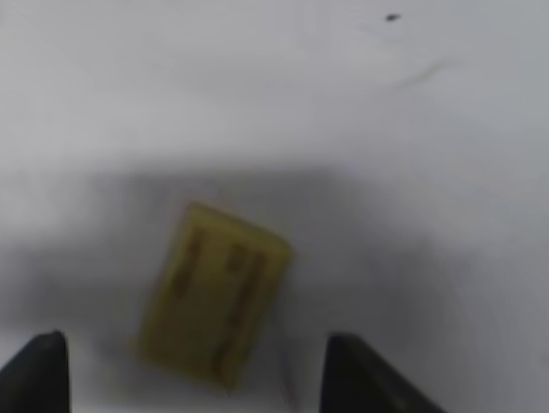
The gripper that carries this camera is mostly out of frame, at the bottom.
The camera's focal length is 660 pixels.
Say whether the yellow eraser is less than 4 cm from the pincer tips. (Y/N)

Y

